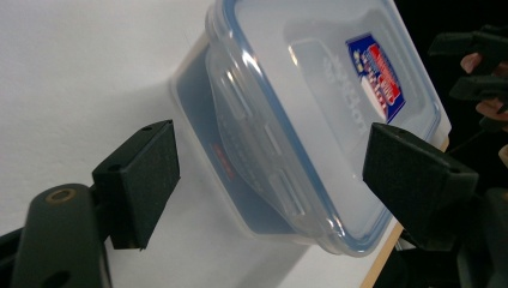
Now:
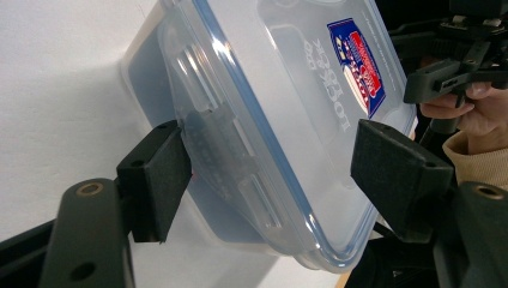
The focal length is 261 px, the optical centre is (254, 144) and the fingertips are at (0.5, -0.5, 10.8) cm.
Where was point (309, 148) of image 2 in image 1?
[329, 149]
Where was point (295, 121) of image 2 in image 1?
[316, 126]
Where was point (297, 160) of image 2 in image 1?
[318, 158]
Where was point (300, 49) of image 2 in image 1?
[319, 65]
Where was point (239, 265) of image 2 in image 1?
[270, 257]
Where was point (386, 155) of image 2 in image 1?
[404, 160]
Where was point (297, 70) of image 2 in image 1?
[317, 82]
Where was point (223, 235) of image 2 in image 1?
[255, 227]
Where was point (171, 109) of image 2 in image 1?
[214, 118]
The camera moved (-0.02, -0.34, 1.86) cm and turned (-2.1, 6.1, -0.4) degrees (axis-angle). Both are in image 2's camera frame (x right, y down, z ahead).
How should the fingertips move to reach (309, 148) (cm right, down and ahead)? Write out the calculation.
Match in image 1: (329, 149)
Lens distortion: small
Corrected for the turn = (329, 149) rotated by (2.1, -6.1, 0.4) degrees = (300, 140)
Disparity in x = 300 − 309 = -9 px, too small to triangulate
Estimated depth ≈ 9.4 cm
Right of the camera = (x − centre x) × depth / focal length = (309 − 254) × 9.4 / 261 = 2.0 cm
Down from the camera = (y − centre y) × depth / focal length = (148 − 144) × 9.4 / 261 = 0.1 cm
From the fingertips = (right, down, depth) − fingertips = (2.0, 0.1, 9.4) − (0.5, -0.5, 10.8) = (1.5, 0.6, -1.4) cm
Between the fingers? yes
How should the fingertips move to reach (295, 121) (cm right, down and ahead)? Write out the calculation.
Match in image 1: (316, 126)
Lens distortion: small
Corrected for the turn = (316, 126) rotated by (2.1, -6.1, 0.4) degrees = (288, 117)
Disparity in x = 288 − 295 = -7 px, too small to triangulate
Estimated depth ≈ 9.1 cm
Right of the camera = (x − centre x) × depth / focal length = (295 − 254) × 9.1 / 261 = 1.4 cm
Down from the camera = (y − centre y) × depth / focal length = (121 − 144) × 9.1 / 261 = -0.8 cm
From the fingertips = (right, down, depth) − fingertips = (1.4, -0.8, 9.1) − (0.5, -0.5, 10.8) = (0.9, -0.3, -1.7) cm
Between the fingers? yes
